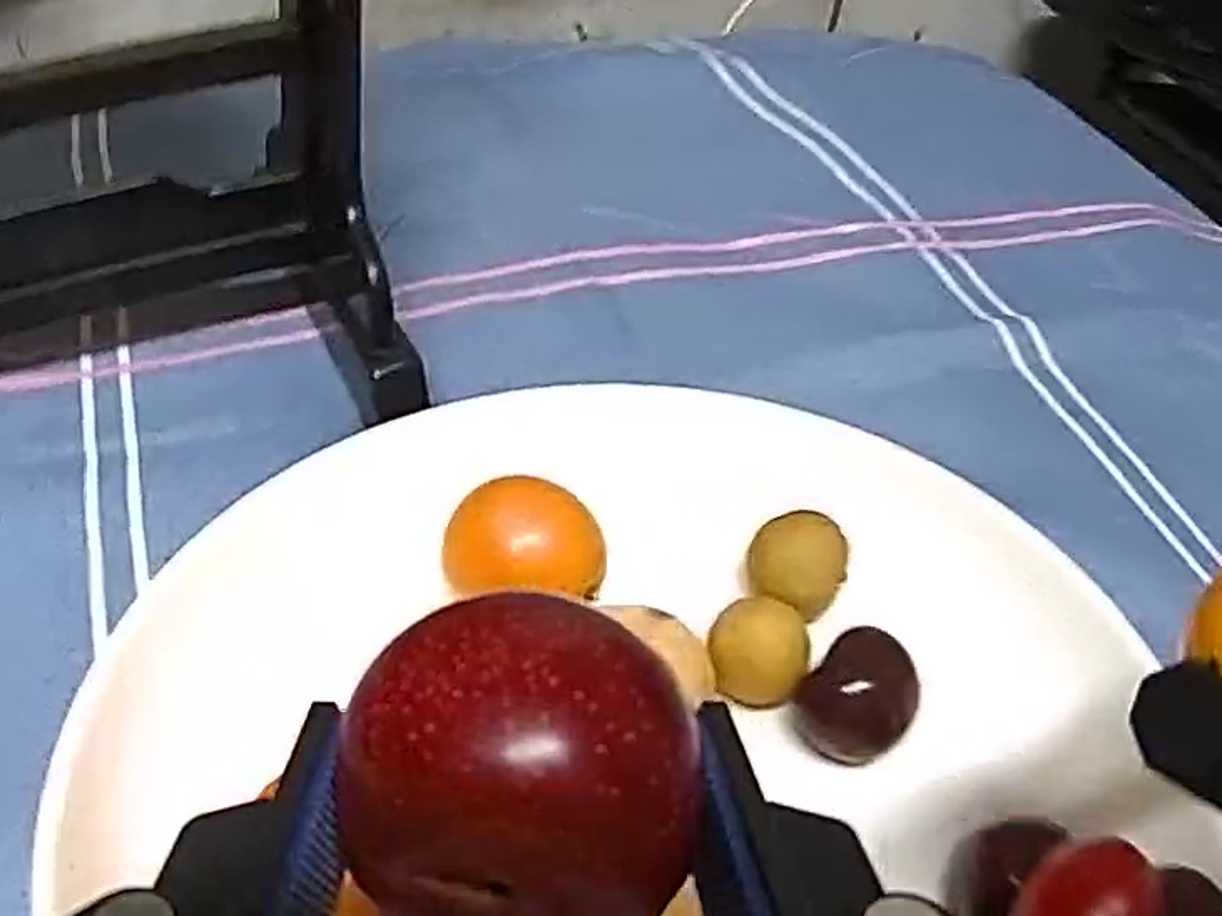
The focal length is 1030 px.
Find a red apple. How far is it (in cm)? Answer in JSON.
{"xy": [517, 749], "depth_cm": 9.2}
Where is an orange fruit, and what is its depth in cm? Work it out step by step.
Position in the image: (517, 530)
Endpoints: (444, 533), (602, 538)
Apparent span = sqrt((602 - 444)^2 + (538 - 533)^2) = 158 px
Actual span ≈ 3.7 cm
Distance = focal length * actual span / apparent span = 1030 * 3.7 / 158 = 24.1 cm
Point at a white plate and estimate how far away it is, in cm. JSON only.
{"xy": [266, 620], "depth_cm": 23.4}
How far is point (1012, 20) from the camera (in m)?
1.107
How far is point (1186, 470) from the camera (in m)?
0.300
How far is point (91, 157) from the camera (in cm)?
41.2
